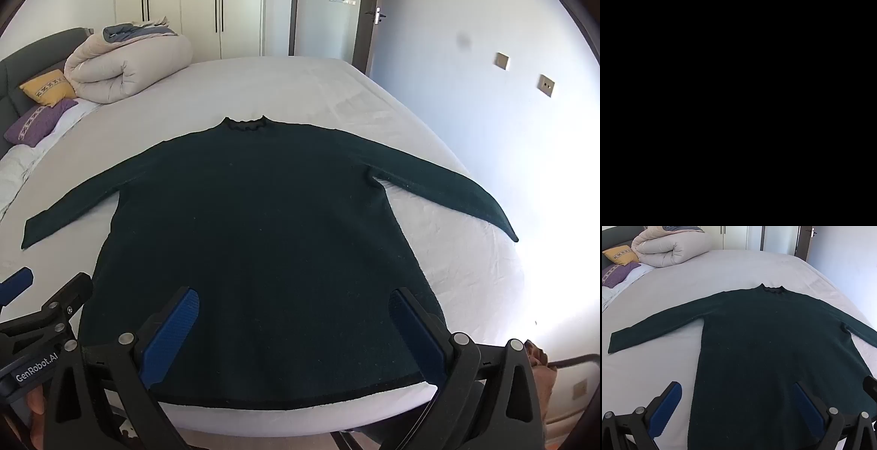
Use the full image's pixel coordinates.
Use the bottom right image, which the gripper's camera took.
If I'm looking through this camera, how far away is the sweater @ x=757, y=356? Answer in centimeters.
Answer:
32.3cm, roughly.
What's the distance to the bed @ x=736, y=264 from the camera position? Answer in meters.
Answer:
I'd say 0.837m.
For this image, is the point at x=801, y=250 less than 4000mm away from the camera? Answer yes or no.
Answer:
yes
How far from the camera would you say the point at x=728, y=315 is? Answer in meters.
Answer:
About 0.436m.
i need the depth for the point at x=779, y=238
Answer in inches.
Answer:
Roughly 87.9in.
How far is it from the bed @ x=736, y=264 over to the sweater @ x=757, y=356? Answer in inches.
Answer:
Straight line: 30.0in.
